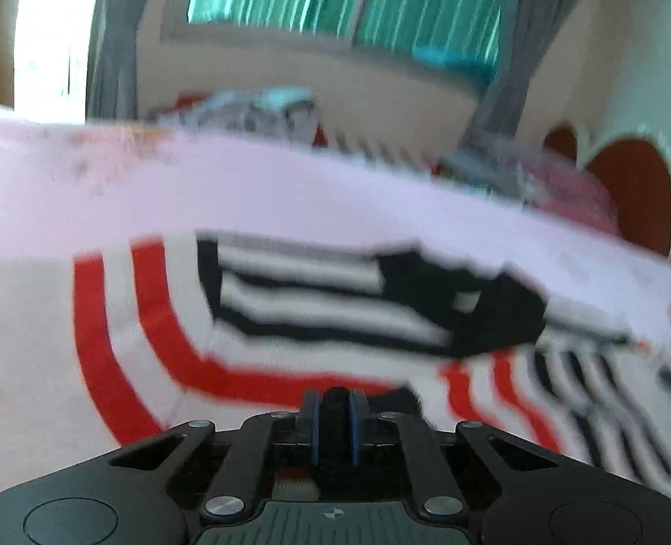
The difference in camera distance, pixel (214,298) minus the striped shirt at pixel (145,342), is three centimetres.
From the camera's viewpoint, the closer of pixel (55,462) and the pink bedsheet at pixel (284,188) is pixel (55,462).
From where the picture was taken, pixel (400,188) is about forty-one centimetres away.
Straight-line distance, the pink bedsheet at pixel (284,188) to the striped shirt at pixel (145,342): twenty-one centimetres.
The direct distance between pixel (55,462) and pixel (214,298) works out to twelve centimetres.
